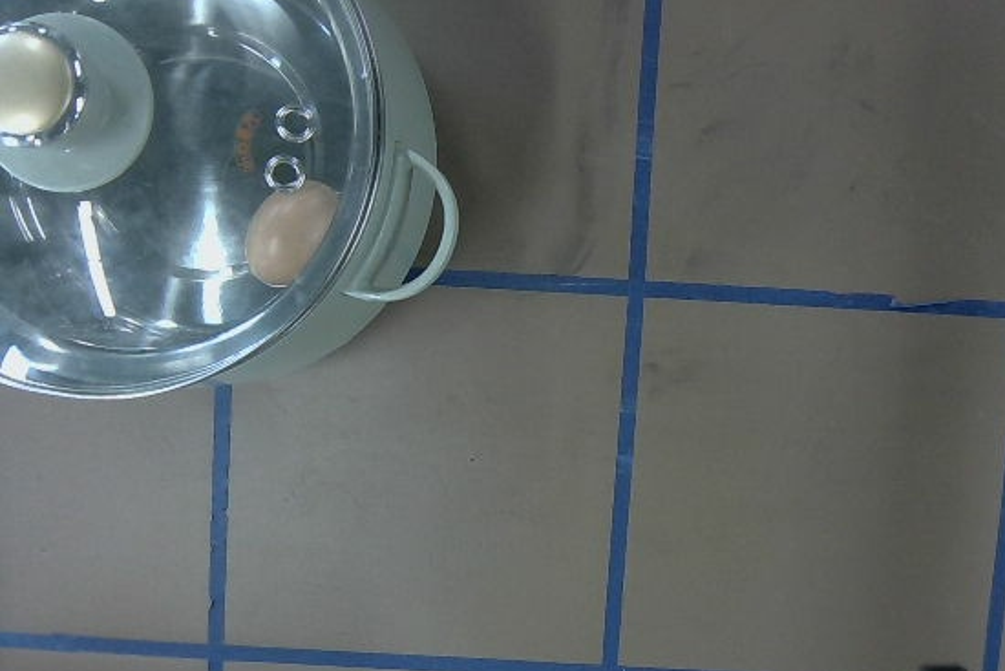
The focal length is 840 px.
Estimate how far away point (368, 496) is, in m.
0.512
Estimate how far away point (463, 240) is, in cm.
49.9
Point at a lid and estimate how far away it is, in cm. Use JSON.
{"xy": [192, 116], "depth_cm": 42.9}
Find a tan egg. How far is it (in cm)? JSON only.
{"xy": [289, 222], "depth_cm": 42.1}
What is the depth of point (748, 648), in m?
0.522
